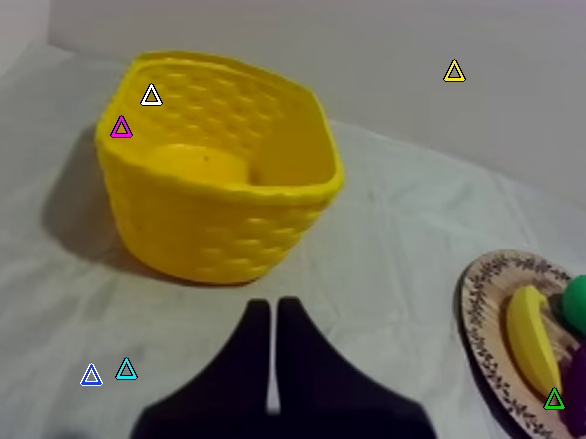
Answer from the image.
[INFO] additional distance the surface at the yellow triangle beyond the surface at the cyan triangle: 37.4 cm
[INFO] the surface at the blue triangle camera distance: 26.9 cm
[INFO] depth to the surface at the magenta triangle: 37.9 cm
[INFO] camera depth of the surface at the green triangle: 37.6 cm
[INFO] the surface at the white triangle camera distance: 44.4 cm
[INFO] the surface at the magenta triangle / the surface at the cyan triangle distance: 21.3 cm
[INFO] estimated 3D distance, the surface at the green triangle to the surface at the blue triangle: 42.3 cm
